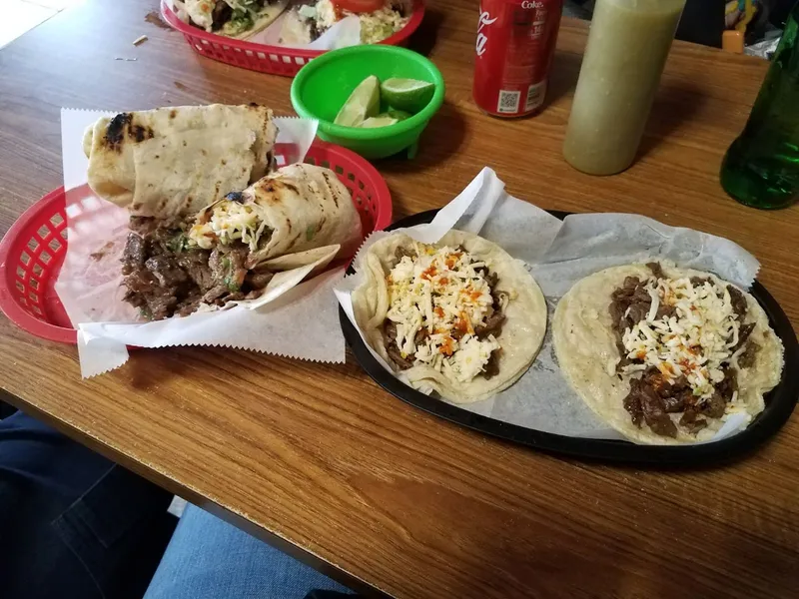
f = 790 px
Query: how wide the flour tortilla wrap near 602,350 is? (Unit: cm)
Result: Roughly 13.8 centimeters.
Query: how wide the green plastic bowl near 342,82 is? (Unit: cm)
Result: Roughly 11.1 centimeters.
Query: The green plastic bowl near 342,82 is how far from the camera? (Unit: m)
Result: About 0.602 meters.
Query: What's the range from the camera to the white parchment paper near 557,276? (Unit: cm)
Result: 51.3 centimeters.
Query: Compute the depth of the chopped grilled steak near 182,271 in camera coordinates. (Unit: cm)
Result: It's 50.1 centimeters away.
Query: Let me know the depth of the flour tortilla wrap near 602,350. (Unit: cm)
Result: Maybe 47.9 centimeters.
